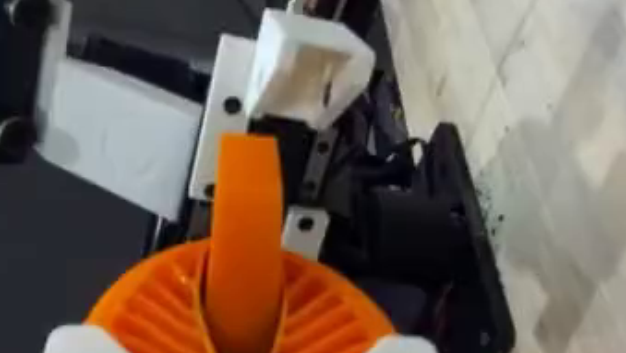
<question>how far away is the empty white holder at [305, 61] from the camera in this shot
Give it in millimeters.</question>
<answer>Depth: 243mm.</answer>
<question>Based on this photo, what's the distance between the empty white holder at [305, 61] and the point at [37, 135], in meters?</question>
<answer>Close to 0.172m.</answer>
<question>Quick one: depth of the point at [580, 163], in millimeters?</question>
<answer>369mm or so.</answer>
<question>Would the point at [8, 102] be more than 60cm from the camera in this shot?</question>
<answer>no</answer>
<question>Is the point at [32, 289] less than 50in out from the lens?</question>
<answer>no</answer>
